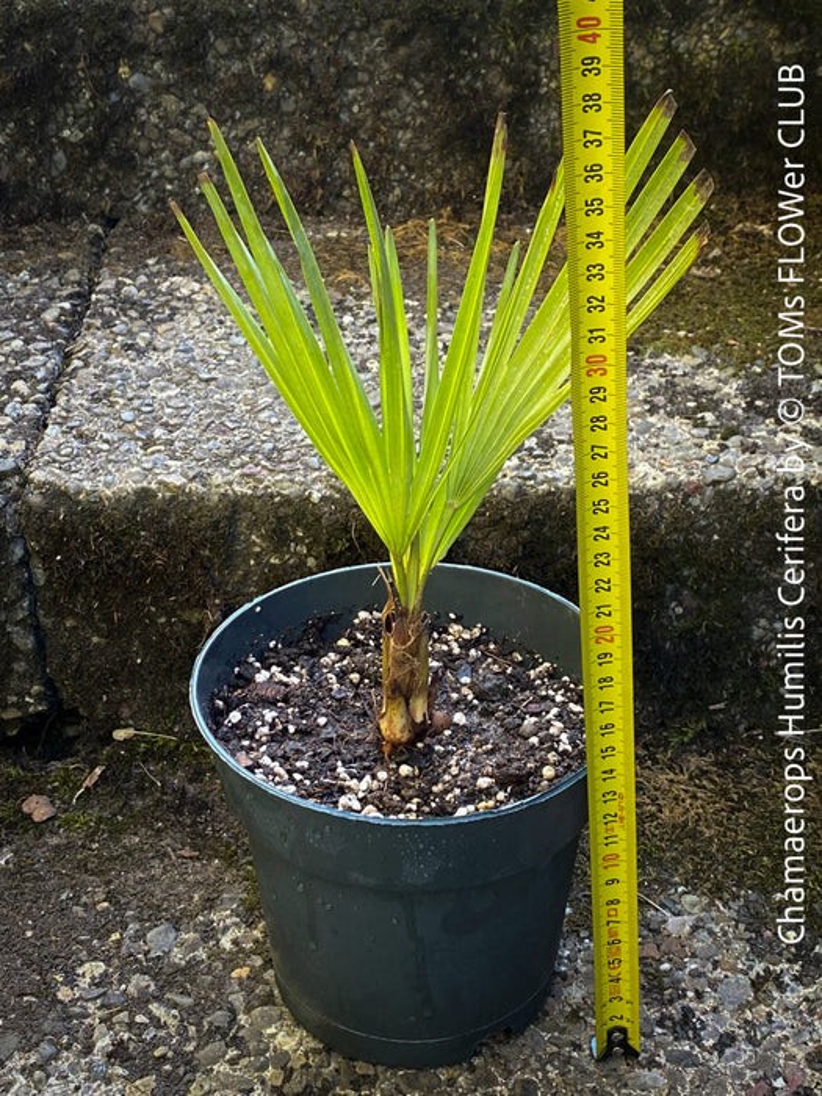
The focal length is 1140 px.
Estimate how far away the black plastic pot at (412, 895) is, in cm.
47.3
